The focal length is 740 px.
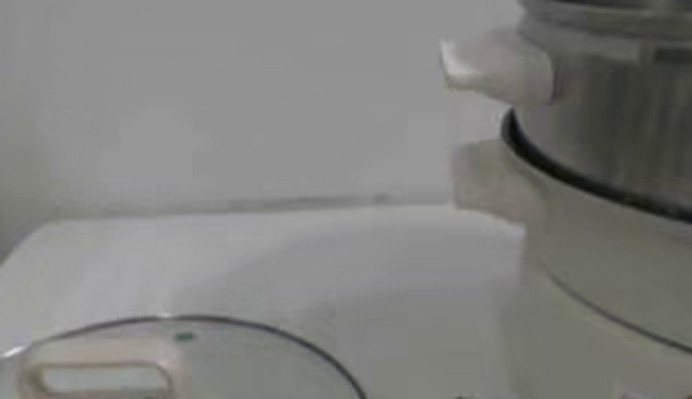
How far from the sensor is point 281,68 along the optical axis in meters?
0.664

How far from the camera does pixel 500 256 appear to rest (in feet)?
1.928

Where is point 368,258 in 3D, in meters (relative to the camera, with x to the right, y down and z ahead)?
(0.016, 0.048, 0.594)

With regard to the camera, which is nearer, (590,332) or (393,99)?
(590,332)

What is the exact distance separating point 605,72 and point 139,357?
24.2 cm

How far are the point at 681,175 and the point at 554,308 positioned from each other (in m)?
0.100

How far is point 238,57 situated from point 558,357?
0.414 m

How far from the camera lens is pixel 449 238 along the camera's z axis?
2.044ft

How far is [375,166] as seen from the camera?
0.696 meters

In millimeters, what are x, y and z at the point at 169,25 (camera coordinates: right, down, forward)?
(-158, -153, 649)

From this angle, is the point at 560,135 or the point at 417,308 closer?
the point at 560,135

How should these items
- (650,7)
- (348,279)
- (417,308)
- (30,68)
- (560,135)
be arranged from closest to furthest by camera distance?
(560,135), (650,7), (417,308), (348,279), (30,68)

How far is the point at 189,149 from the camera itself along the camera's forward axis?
2.258 ft

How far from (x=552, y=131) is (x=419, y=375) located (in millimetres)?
186

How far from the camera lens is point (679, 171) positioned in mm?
276

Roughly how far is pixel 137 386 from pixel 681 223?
260 millimetres

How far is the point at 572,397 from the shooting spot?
1.151ft

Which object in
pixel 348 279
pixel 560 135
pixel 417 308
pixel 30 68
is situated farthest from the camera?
pixel 30 68

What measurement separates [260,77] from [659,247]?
1.452ft

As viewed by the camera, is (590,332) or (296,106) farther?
(296,106)

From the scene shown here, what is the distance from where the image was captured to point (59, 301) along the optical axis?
54.7cm

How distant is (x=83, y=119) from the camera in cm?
67.7

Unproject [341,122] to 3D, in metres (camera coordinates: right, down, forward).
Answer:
(-0.006, -0.070, 0.680)
